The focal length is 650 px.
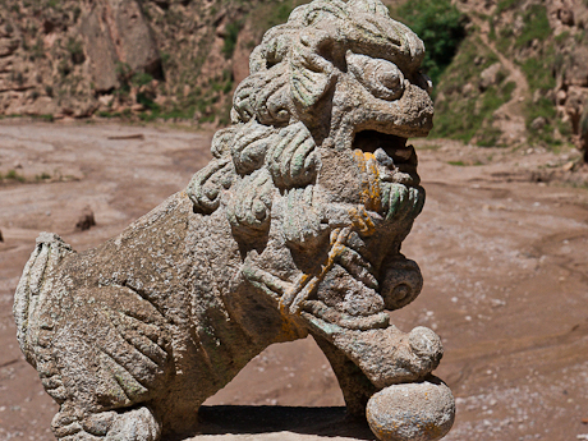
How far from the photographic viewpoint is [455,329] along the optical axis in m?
7.87

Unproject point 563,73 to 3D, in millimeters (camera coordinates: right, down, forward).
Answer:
(7820, -4275, 18986)

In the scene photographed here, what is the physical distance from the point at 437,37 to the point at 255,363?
2068 centimetres

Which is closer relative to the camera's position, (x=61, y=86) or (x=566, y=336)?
(x=566, y=336)

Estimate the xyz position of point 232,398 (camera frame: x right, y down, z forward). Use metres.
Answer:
(-0.62, 1.78, 6.56)

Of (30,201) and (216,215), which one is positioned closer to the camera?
(216,215)

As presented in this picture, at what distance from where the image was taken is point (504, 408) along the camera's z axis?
612 centimetres

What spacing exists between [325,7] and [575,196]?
1304cm

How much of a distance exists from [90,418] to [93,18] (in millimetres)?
37738

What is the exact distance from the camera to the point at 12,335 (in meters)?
7.76

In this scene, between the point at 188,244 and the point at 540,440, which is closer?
the point at 188,244

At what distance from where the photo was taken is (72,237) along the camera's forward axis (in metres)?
11.8

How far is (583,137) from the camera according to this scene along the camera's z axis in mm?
16255

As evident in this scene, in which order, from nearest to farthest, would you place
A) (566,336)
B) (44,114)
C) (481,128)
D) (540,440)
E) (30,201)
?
(540,440) < (566,336) < (30,201) < (481,128) < (44,114)

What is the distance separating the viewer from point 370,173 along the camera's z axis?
271 cm

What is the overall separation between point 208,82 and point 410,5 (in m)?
13.2

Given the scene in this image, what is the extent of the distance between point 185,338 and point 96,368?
43 centimetres

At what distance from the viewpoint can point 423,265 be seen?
10.1 meters

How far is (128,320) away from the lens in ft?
9.91

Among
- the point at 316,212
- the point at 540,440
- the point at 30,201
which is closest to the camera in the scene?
the point at 316,212

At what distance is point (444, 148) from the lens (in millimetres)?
20806

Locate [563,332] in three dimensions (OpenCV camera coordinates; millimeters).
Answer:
(3131, 1308, 7659)

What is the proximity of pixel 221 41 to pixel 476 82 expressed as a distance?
57.3ft
